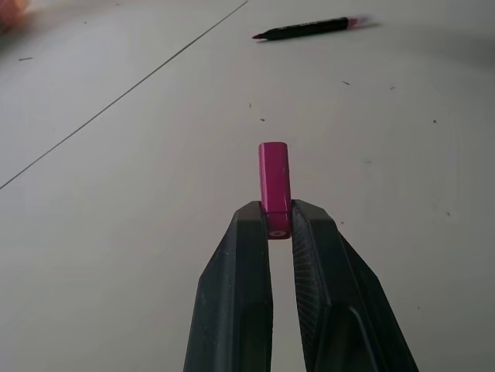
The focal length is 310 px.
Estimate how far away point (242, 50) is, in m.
0.264
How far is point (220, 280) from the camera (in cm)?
6.5
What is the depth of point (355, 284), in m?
0.063
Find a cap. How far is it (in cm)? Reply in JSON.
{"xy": [274, 186], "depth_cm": 9.8}
